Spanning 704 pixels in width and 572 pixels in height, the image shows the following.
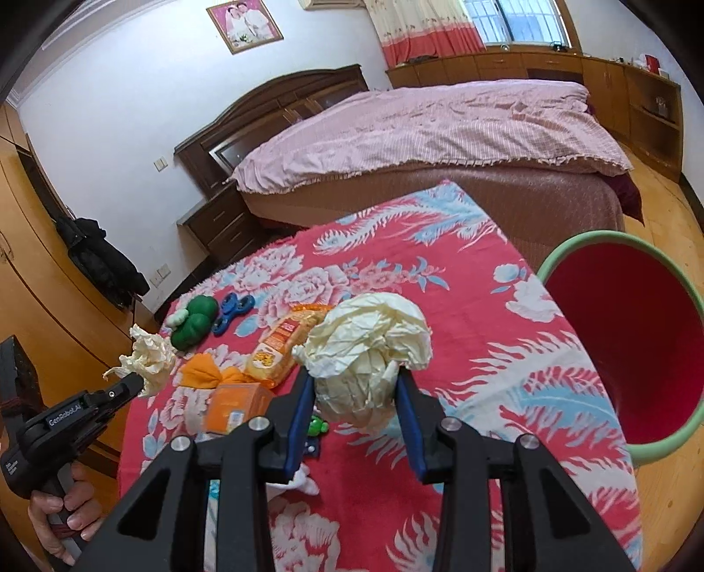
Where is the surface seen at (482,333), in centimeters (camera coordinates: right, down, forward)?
(9.6, 2.1, 18.4)

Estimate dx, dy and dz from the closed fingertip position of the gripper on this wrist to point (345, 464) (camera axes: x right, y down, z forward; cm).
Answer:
(-0.6, 7.1, 3.1)

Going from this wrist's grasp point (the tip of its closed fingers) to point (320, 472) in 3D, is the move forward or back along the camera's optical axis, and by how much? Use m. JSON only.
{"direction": "forward", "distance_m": 0.032}

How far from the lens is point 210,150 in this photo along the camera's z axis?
5.119 feet

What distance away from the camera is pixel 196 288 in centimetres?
45.9

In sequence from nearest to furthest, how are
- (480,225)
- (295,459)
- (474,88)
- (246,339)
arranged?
(295,459), (480,225), (246,339), (474,88)

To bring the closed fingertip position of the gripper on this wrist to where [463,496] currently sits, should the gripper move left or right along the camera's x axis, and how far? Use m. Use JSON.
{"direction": "right", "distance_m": 0.023}

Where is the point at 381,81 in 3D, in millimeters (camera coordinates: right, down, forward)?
(330, -2655, 2363)

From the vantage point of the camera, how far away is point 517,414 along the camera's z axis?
0.14 metres

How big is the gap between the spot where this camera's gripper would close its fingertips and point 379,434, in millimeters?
64

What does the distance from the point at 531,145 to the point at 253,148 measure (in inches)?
75.15

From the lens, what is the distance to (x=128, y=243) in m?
1.38

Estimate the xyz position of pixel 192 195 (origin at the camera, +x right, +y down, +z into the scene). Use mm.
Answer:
(-1193, -817, 1618)

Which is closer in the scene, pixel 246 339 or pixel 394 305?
pixel 394 305

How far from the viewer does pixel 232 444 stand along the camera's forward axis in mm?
63

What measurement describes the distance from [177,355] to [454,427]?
0.40m

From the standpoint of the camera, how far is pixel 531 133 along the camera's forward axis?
448mm

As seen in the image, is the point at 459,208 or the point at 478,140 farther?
the point at 478,140

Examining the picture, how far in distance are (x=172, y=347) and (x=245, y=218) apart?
149.9 cm

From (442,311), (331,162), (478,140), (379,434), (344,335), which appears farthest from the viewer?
(331,162)

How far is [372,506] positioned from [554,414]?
12.7 centimetres

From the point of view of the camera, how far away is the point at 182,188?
1.55 metres

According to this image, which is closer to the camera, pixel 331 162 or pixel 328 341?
pixel 328 341

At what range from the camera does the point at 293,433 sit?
0.242ft

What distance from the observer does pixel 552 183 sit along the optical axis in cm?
43.6

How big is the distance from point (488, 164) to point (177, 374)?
75.9cm

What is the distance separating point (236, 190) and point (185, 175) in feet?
1.65
